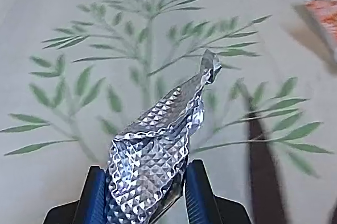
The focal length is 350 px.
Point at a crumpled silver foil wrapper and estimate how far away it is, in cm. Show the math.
Location: (156, 156)
Edges: (115, 137), (187, 161)
Size in the image = sqrt((187 - 115)^2 + (161 - 137)^2) = 76 px
Actual size ≈ 2.8 cm
Distance = focal length * actual size / size in the image = 350 * 2.8 / 76 = 12.9 cm
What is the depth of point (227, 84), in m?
0.21
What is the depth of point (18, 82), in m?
0.24
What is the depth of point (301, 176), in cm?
15.6
